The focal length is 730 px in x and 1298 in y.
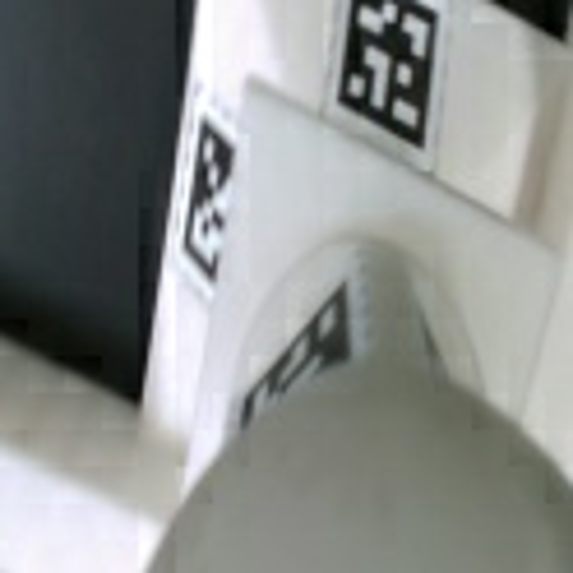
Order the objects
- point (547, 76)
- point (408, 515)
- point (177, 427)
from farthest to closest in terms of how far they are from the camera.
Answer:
1. point (177, 427)
2. point (547, 76)
3. point (408, 515)

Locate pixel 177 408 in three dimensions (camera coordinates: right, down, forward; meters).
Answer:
(-0.028, 0.018, 0.190)

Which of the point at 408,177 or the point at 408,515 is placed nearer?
the point at 408,515

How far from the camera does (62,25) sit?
18.3 cm

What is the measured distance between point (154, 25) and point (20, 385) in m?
0.062

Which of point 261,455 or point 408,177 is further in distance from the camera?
point 408,177

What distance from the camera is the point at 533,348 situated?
0.415 ft

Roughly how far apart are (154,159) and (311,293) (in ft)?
0.271

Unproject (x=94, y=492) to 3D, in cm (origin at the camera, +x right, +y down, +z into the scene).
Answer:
(-4.6, 2.8, 17.7)

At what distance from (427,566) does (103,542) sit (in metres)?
0.134

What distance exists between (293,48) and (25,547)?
93 mm

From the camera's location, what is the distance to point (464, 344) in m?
0.121

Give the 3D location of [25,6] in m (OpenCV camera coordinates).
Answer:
(-0.062, -0.038, 0.182)

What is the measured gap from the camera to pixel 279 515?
0.062 metres

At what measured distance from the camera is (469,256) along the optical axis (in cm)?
12.4

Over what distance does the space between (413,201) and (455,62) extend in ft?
0.166

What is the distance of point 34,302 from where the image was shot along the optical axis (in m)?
0.197

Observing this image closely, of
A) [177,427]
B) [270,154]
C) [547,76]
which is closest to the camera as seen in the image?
[270,154]

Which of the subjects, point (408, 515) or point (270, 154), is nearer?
point (408, 515)

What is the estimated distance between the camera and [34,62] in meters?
0.185

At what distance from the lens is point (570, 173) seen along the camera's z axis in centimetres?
16.2

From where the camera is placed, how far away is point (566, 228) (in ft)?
0.521

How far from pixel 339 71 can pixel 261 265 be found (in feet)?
0.153
